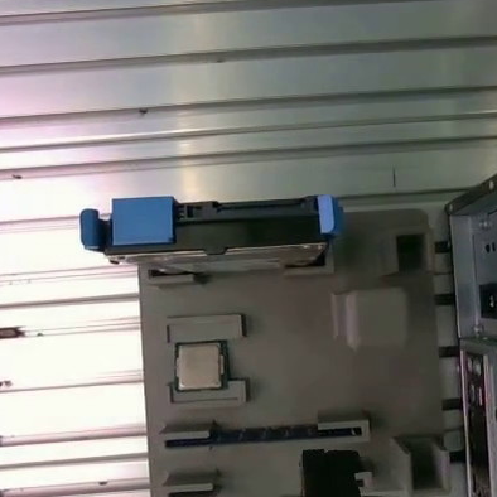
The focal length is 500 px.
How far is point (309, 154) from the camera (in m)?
0.38
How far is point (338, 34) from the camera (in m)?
0.39
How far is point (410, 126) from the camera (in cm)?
38.7
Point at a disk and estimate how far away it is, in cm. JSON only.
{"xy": [215, 231], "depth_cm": 22.4}
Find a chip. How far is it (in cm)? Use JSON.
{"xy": [199, 367], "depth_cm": 35.8}
